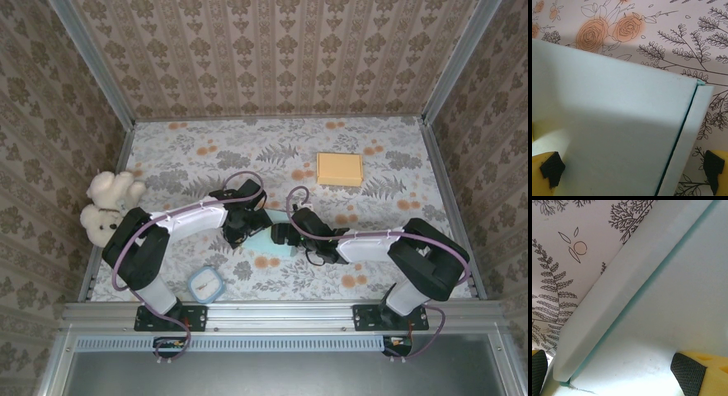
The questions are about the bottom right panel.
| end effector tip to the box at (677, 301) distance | 47 millimeters |
